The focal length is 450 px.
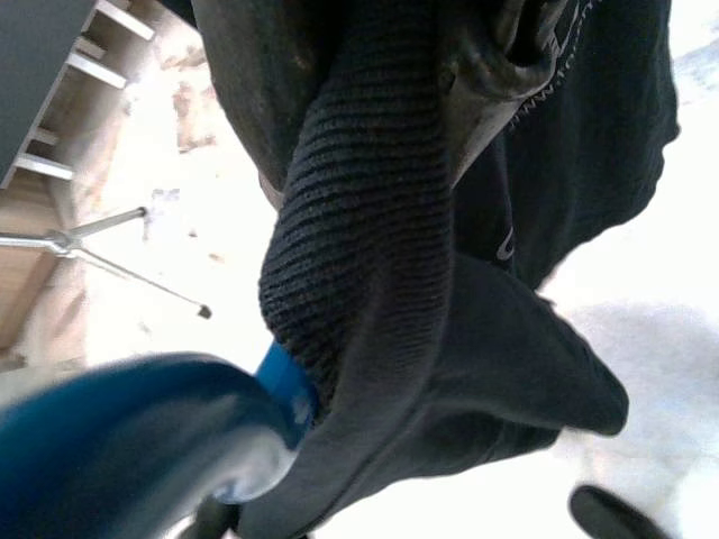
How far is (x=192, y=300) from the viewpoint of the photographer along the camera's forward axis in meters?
1.121

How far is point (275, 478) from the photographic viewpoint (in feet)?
0.289

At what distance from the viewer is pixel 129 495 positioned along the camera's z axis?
0.060 meters

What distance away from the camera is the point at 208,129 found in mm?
1187

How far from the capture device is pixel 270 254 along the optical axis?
6.9 centimetres

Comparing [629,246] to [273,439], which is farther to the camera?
[629,246]

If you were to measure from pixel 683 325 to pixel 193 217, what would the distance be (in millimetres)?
1068

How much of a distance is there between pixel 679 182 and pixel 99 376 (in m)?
0.756

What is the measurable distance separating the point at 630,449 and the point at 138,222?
1.301 metres

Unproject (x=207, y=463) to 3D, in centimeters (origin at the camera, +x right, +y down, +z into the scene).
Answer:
(-2.3, 2.8, 6.7)

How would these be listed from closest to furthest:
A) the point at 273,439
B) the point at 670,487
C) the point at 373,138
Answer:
the point at 373,138, the point at 273,439, the point at 670,487

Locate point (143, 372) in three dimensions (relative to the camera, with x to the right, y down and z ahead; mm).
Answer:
(-30, 13, 62)

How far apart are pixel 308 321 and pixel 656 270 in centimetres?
69.4

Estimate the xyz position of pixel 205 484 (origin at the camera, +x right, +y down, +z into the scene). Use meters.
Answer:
(-0.024, 0.032, 0.068)

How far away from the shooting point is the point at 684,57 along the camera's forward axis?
0.643 meters

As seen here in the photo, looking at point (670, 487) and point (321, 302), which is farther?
point (670, 487)

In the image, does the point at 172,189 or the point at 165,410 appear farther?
the point at 172,189

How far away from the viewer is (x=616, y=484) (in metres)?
0.614

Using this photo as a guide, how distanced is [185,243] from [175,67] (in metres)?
0.551

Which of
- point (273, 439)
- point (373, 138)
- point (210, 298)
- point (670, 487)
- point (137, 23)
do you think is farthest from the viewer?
point (137, 23)

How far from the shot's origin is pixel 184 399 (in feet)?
0.207

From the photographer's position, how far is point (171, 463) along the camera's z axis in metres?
0.062

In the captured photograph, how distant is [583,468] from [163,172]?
48.56 inches
